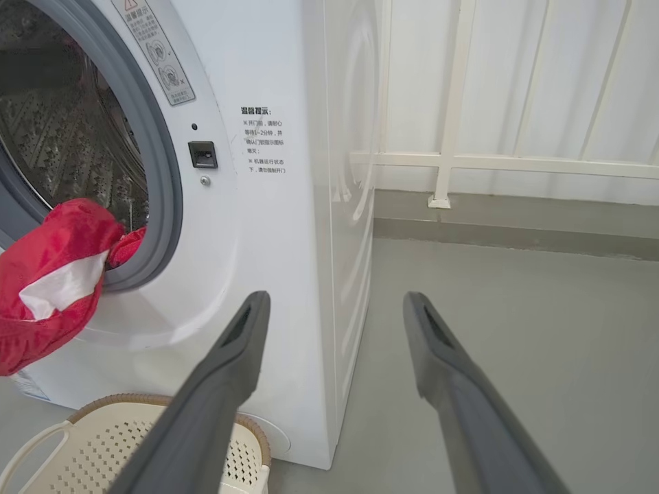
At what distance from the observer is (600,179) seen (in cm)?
118.5

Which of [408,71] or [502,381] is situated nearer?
[502,381]

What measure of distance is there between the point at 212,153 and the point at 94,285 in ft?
0.69

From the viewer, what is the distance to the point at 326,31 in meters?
0.25

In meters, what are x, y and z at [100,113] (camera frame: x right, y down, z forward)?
(-0.475, -0.276, 0.700)

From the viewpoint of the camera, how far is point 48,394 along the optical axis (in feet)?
1.86

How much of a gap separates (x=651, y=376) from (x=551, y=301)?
25.7 cm

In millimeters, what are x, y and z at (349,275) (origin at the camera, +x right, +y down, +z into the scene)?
(27, 41, 473)

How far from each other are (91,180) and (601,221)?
1.40 metres

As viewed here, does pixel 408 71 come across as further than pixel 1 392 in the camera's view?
Yes

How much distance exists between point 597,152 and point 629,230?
28.4 cm

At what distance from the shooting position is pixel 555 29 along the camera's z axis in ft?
3.32

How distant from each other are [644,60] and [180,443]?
148.1 centimetres

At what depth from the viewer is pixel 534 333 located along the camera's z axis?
0.75 m

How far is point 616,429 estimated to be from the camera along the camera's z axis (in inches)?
21.22

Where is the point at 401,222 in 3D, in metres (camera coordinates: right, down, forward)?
(0.237, -0.079, 1.127)

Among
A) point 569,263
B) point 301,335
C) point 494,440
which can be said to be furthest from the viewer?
point 569,263

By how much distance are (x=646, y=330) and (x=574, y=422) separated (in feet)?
1.21

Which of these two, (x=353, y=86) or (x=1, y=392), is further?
(x=1, y=392)

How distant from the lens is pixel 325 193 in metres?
0.30

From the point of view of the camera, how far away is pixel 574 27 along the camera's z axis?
100.3 cm

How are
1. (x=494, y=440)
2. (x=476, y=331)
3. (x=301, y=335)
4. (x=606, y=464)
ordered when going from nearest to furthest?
(x=494, y=440), (x=301, y=335), (x=606, y=464), (x=476, y=331)

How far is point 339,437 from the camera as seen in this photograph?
1.739 feet
